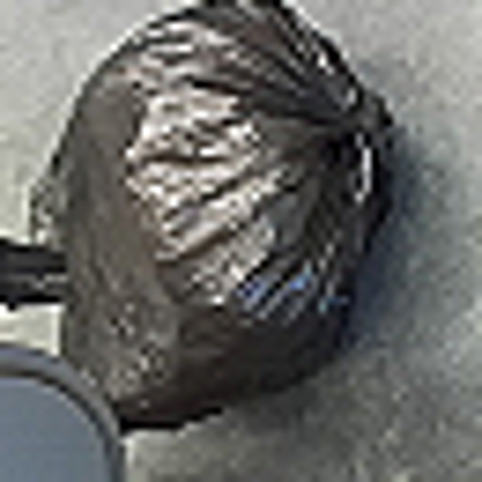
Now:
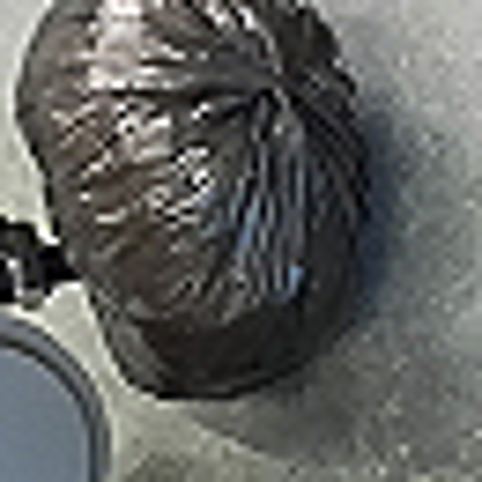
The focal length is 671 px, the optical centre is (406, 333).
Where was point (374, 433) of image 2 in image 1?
[374, 461]
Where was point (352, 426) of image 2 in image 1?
[352, 453]
